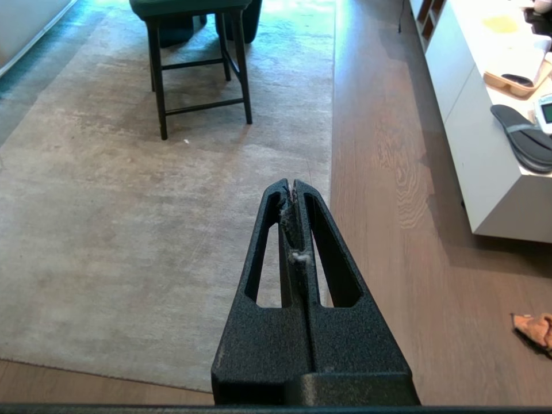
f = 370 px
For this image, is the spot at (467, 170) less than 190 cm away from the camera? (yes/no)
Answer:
yes
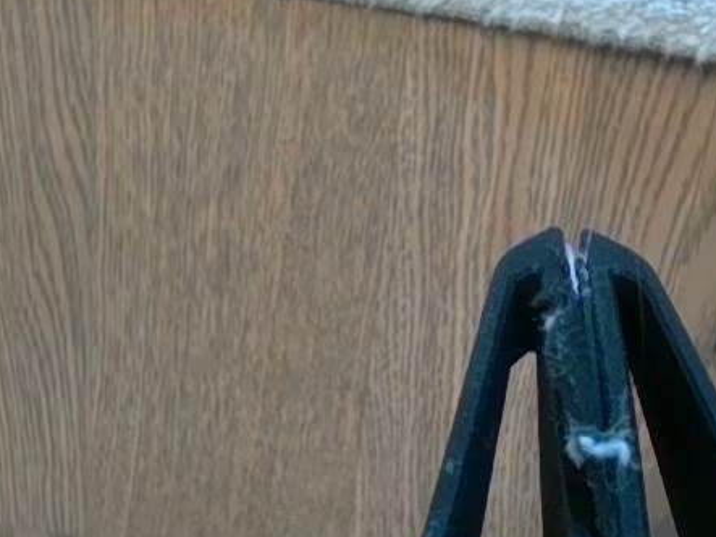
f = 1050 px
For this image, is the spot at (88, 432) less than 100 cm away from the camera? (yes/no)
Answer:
yes
